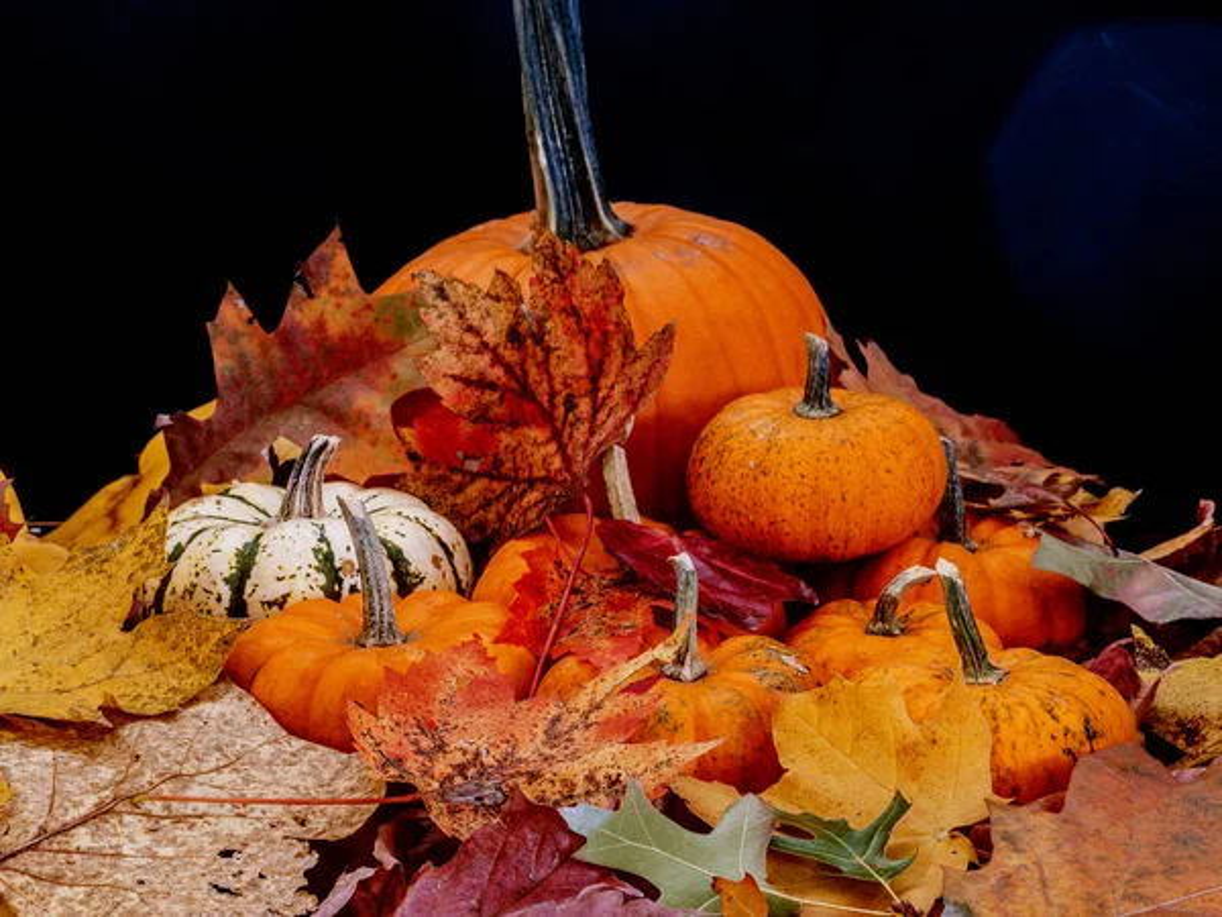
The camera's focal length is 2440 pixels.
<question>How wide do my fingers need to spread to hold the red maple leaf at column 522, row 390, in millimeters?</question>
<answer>83 millimeters</answer>
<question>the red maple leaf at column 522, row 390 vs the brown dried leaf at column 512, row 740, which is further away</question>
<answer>The red maple leaf</answer>
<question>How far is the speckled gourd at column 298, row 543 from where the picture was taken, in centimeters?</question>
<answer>68.9 centimeters</answer>
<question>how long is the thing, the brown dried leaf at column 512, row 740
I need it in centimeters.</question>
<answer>8.2 centimeters</answer>
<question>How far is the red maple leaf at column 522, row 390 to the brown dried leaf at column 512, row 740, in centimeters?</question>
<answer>14.8 centimeters</answer>
